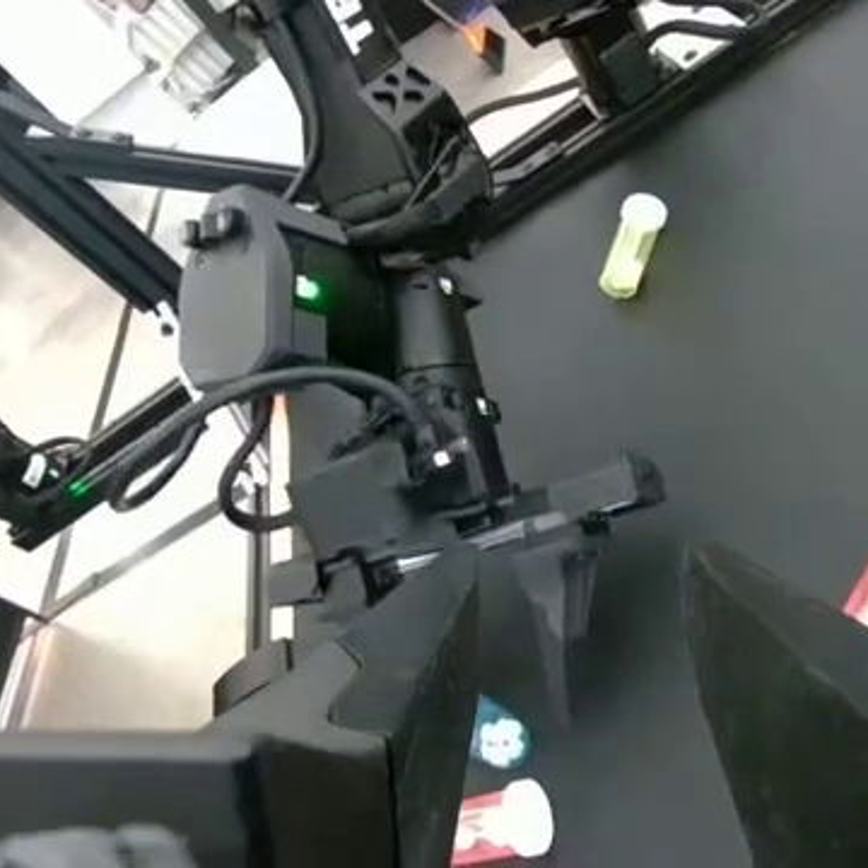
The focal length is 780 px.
1. Does the yellow bottle lie to the right of the gripper in the frame? True or false?
True
2. So the gripper's too far from the yellow bottle — which way should it move in the image, up or down?
Up
